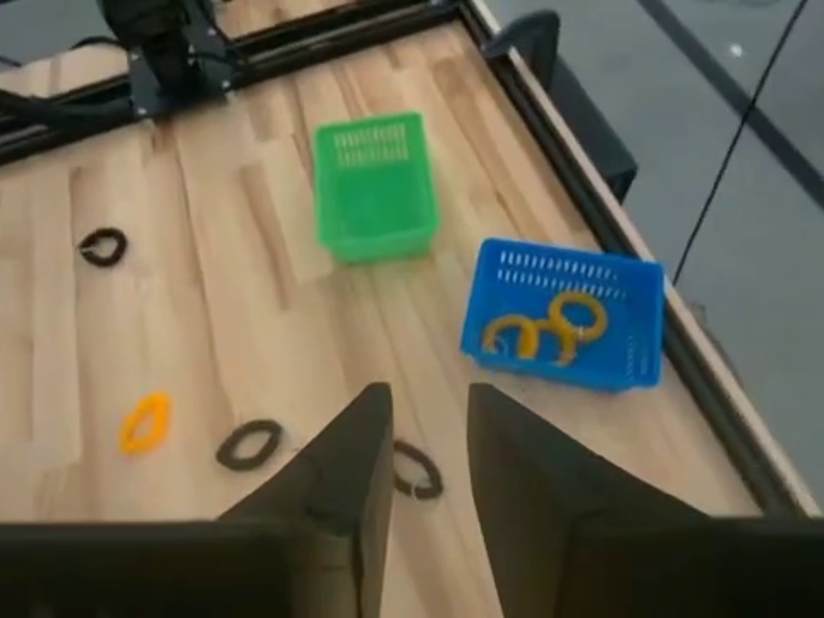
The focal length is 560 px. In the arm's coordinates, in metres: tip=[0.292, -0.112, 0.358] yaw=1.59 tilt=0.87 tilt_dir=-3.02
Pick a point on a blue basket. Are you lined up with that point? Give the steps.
Blue basket: at (548, 330)
Spot straight below the gripper: (449, 566)
Offset right in the image ≈ 0.100 m
Offset up in the image ≈ 0.195 m
Image right, in the arm's axes = (cos(yaw), sin(yaw)) = (cos(1.59), sin(1.59)) = (-0.019, 1.000)
Image up, in the arm's axes = (-sin(yaw), cos(yaw)) = (-1.000, -0.019)
Move = offset right × image right + offset up × image up = 0.100 × (-0.019, 1.000) + 0.195 × (-1.000, -0.019) = (-0.197, 0.096) m
New position = tip + move = (0.292, -0.112) + (-0.197, 0.096) = (0.095, -0.016) m
Distance to move = √((-0.197)² + 0.096²) = 0.219 m
Lined up (within 0.02 m)? 0.219 ≥ 0.02, so no
